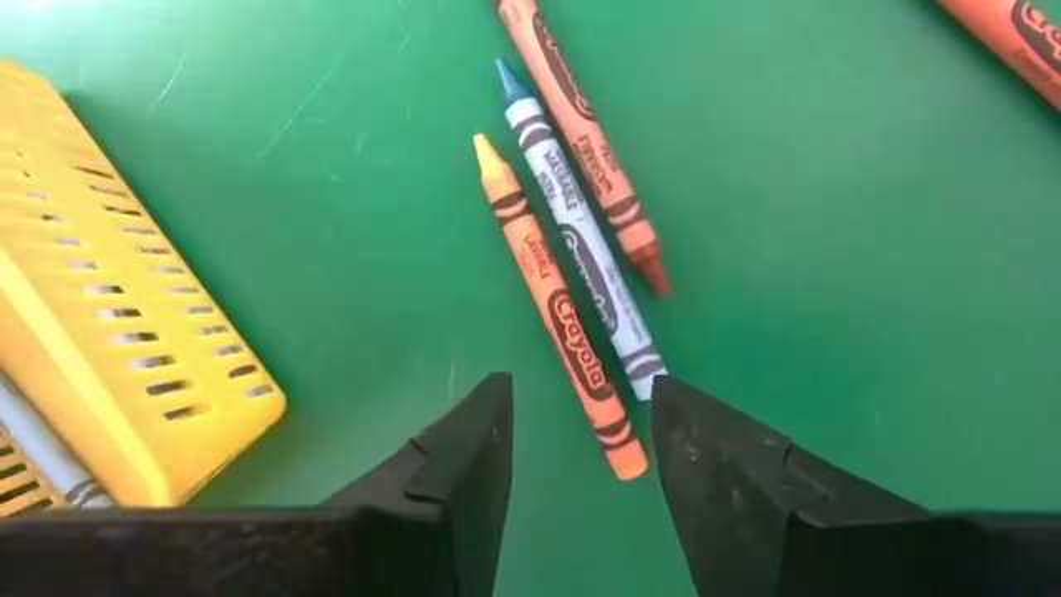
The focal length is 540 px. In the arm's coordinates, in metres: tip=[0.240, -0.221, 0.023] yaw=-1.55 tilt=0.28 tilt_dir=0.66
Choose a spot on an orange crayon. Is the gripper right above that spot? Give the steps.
Orange crayon: pixel (561, 315)
Going straight down, the gripper lands at: (592, 371)
Error right in the picture ≈ -0.008 m
Error up in the picture ≈ 0.013 m
Picture right, in the arm's axes = (cos(yaw), sin(yaw)) = (cos(-1.55), sin(-1.55)) = (0.021, -1.000)
Picture up, in the arm's axes = (-sin(yaw), cos(yaw)) = (1.000, 0.021)
Move = error right × picture right + error up × picture up = -0.008 × (0.021, -1.000) + 0.013 × (1.000, 0.021) = (0.013, 0.008) m
Goal = tip + move = (0.240, -0.221) + (0.013, 0.008) = (0.253, -0.213) m
Distance to move = √(0.013² + 0.008²) = 0.015 m
Lined up (within 0.02 m)? 0.015 < 0.02, so yes
